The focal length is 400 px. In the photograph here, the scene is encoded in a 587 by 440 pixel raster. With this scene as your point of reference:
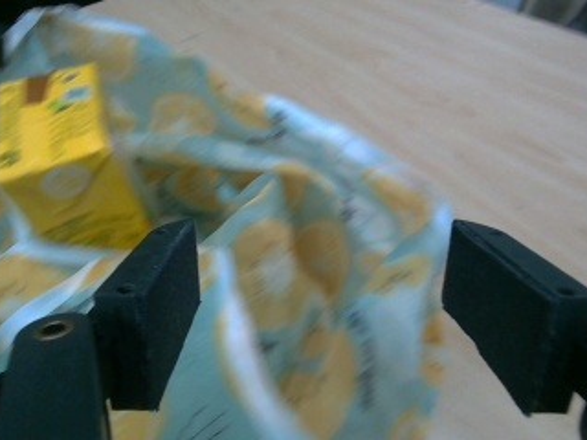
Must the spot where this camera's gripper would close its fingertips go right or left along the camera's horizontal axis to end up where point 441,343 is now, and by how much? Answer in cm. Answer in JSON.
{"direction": "right", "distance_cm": 6.7}

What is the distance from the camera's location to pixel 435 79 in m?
0.350

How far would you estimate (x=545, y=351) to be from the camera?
68 mm

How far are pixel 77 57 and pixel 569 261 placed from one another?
0.988 ft

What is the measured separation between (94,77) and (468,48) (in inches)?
13.70

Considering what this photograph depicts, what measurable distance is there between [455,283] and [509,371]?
0.075 feet

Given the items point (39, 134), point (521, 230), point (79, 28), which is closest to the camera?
point (39, 134)

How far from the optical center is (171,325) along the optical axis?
79 millimetres

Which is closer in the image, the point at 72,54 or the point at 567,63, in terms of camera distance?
the point at 72,54

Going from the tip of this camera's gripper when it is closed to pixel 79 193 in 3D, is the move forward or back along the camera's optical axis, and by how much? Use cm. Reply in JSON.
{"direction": "forward", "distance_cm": 3.5}

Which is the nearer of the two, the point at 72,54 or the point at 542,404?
the point at 542,404

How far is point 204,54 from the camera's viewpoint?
1.259 ft

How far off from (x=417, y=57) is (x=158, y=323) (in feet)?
1.226

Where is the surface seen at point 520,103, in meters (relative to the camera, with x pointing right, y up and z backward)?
(0.185, 0.096, -0.327)

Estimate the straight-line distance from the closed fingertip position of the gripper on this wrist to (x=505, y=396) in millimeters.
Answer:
142

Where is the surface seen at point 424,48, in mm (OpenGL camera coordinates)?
(126, 165, -384)

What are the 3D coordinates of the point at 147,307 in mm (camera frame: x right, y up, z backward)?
(-25, -15, -67)

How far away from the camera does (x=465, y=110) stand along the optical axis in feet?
1.059

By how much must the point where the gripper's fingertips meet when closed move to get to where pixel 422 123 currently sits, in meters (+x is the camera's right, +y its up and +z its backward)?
(0.094, 0.082, -0.200)

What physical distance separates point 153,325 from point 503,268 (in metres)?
0.067

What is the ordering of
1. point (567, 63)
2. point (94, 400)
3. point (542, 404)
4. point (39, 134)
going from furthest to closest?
1. point (567, 63)
2. point (39, 134)
3. point (542, 404)
4. point (94, 400)

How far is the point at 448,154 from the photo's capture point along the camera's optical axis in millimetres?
291

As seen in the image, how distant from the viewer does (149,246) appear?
8.4 cm

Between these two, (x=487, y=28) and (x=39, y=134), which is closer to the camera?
(x=39, y=134)

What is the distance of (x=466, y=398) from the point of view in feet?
0.614

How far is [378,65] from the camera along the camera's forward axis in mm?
367

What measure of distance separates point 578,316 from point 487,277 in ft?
0.062
